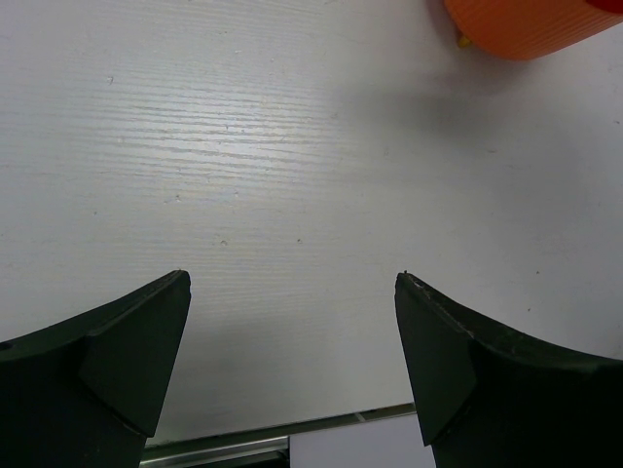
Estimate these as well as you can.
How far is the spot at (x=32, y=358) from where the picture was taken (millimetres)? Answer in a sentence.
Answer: The spot at (x=32, y=358) sits 66 mm from the camera.
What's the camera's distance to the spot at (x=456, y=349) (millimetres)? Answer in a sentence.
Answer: Along the camera's viewing axis, the spot at (x=456, y=349) is 89 mm out.
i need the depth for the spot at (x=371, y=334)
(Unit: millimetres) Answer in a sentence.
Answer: In this image, the depth of the spot at (x=371, y=334) is roughly 297 mm.
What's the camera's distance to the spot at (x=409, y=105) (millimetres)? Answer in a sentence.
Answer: In camera coordinates, the spot at (x=409, y=105) has a depth of 300 mm.
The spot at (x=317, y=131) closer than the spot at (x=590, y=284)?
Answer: yes
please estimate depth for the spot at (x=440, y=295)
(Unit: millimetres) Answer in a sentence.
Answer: The distance between the camera and the spot at (x=440, y=295) comes out to 116 mm.
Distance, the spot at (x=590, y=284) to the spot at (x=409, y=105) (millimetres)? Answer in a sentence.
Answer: Going straight from the spot at (x=590, y=284) to the spot at (x=409, y=105) covers 256 mm.
